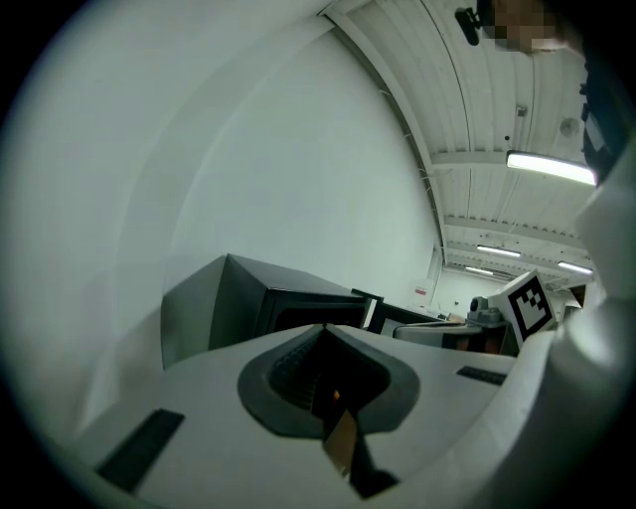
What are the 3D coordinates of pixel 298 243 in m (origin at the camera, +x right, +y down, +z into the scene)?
(-0.097, -0.043, 0.655)

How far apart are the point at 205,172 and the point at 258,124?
0.264 meters

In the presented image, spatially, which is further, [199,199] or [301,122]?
[301,122]

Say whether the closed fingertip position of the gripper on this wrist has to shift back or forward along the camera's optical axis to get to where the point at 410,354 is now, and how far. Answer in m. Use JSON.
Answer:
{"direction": "back", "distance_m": 0.052}

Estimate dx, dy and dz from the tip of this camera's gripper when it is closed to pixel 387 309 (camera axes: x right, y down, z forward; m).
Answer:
(0.192, 0.119, 0.307)

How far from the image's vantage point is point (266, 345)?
0.070m

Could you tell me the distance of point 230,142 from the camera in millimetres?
382

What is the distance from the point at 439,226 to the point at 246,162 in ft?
12.902

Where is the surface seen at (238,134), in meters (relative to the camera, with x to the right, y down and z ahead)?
(-0.276, -0.400, 0.392)

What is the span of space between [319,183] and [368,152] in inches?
20.36

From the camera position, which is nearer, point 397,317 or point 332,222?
point 397,317

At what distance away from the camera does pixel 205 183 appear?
1.208 feet

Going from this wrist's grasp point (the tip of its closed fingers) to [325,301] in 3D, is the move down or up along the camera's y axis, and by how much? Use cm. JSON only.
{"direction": "down", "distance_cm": 5.2}

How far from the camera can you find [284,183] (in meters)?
0.555

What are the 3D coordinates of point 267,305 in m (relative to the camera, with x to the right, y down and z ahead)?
(-0.083, 0.083, 0.220)

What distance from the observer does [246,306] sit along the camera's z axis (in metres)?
0.252

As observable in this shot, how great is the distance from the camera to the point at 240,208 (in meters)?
0.466

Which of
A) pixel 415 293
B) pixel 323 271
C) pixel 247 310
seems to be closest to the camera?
pixel 247 310

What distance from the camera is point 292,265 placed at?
0.655 m

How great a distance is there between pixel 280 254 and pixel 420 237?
216.4 centimetres

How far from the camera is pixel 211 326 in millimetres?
449

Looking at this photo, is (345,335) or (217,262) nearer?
(345,335)

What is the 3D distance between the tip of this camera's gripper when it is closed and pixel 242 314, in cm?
23.0

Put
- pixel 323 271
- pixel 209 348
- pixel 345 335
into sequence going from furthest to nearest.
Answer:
pixel 323 271
pixel 209 348
pixel 345 335

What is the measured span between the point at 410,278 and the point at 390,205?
4.389ft

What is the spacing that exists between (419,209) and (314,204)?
5.976 ft

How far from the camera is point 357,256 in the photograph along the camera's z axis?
0.971 meters
